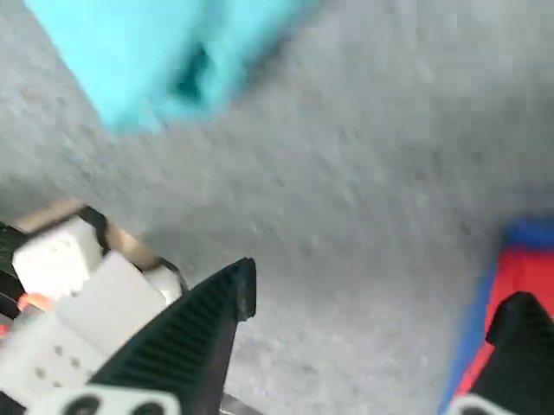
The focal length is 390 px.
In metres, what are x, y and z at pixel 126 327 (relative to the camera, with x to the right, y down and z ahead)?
(-0.083, 0.062, 0.204)

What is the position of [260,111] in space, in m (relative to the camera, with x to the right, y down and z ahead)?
(-0.011, -0.042, 0.172)

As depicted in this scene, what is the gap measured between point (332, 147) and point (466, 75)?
0.059 meters

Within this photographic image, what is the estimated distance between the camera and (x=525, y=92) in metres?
0.148

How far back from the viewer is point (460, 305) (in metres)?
0.209

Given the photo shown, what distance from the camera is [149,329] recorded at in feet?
0.305

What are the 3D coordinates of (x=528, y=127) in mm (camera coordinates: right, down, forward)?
(96, -32, 155)

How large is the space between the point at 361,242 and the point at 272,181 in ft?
0.181

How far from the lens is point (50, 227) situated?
232 millimetres

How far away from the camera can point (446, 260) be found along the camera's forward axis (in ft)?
0.640

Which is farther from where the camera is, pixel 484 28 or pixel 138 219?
pixel 138 219

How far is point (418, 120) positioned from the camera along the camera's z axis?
0.529 ft

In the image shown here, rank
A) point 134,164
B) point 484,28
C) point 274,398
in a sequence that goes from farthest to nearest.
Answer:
1. point 274,398
2. point 134,164
3. point 484,28

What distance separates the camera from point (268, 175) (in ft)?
0.614

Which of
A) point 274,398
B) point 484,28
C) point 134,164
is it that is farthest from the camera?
point 274,398

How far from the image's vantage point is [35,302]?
0.794 feet

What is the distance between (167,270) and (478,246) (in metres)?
0.173

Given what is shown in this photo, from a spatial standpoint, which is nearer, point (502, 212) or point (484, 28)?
point (484, 28)

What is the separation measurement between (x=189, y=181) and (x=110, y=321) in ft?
0.268

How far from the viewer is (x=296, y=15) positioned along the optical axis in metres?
0.148

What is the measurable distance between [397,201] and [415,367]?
0.394 feet

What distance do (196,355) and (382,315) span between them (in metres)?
0.155

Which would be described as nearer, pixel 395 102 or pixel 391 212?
pixel 395 102
